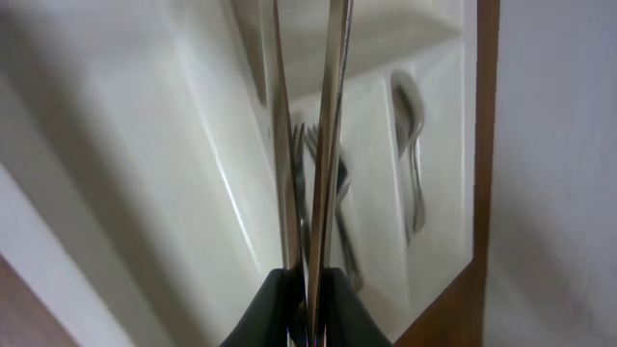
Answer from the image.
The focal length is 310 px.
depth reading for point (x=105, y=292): 18 cm.
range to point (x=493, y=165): 46 cm.
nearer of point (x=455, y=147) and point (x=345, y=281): Point (x=345, y=281).
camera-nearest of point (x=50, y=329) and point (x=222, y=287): Point (x=50, y=329).
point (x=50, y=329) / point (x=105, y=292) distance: 3 cm.
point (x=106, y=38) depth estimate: 15 cm.
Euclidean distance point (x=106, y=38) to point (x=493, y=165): 49 cm.
